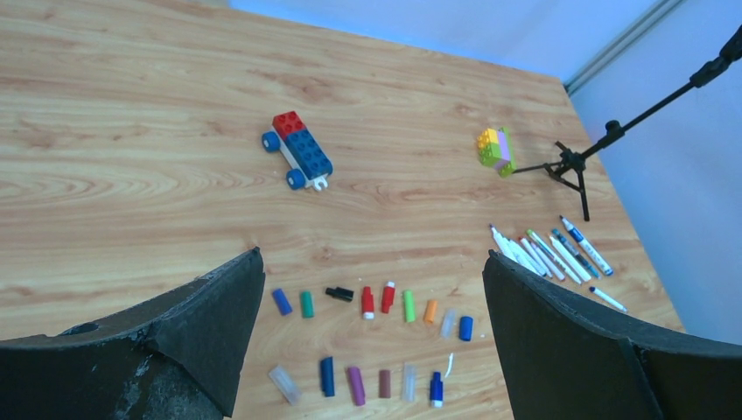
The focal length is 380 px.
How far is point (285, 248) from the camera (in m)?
0.472
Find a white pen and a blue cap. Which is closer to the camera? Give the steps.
White pen: at (557, 245), depth ≈ 66.8 cm
Blue cap: at (465, 323), depth ≈ 51.6 cm
Compare the depths: 51.6 < 66.8
Closer to the camera: blue cap
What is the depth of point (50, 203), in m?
0.390
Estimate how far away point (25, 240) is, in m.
0.368
